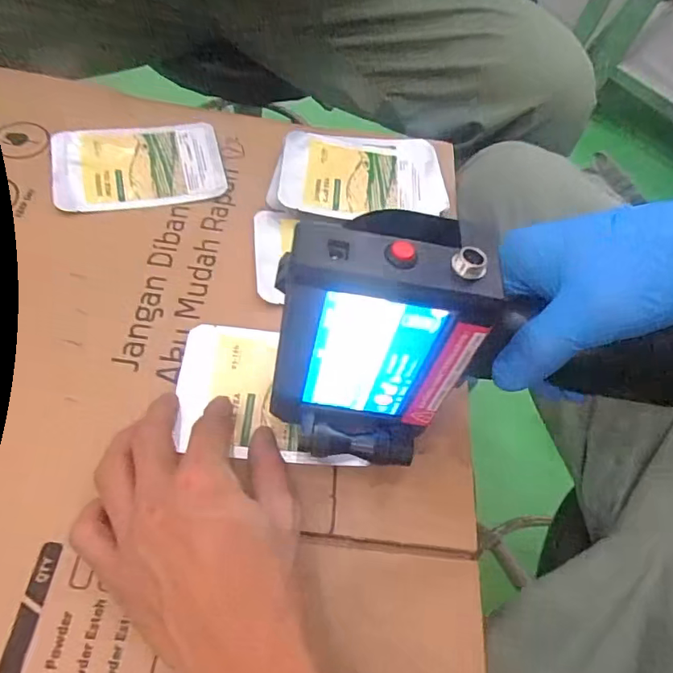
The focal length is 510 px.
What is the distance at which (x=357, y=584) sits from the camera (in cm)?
28.5

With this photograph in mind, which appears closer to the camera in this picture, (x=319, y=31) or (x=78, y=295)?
(x=78, y=295)

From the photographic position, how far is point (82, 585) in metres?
0.27

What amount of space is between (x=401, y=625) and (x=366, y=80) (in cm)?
51.7

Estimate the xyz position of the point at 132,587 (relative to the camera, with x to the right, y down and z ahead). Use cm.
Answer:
(-9.3, 11.4, 23.4)

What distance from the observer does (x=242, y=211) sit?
0.41m

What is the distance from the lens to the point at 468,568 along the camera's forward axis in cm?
29.5

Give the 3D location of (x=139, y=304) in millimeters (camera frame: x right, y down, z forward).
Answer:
(-136, -22, 356)

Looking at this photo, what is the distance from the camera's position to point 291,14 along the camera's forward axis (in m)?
0.55

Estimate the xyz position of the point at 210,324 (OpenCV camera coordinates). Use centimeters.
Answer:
(-8.6, -0.8, 35.1)

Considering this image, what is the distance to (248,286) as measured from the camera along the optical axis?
1.214ft

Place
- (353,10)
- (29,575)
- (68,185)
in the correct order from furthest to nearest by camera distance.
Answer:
(353,10), (68,185), (29,575)

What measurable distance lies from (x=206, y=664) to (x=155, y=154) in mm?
373

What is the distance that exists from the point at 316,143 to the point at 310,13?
20.8cm

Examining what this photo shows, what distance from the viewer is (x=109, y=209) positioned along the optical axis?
394mm

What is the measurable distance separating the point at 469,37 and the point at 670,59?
1.53m

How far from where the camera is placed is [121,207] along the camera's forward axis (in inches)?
15.66

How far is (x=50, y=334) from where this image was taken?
1.106ft

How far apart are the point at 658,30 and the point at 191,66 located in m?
1.50

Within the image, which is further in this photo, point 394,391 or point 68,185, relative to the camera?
point 68,185

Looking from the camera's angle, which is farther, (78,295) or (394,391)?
(78,295)

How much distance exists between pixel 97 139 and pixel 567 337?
1.284 feet

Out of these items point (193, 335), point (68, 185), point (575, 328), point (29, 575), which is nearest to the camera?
point (575, 328)
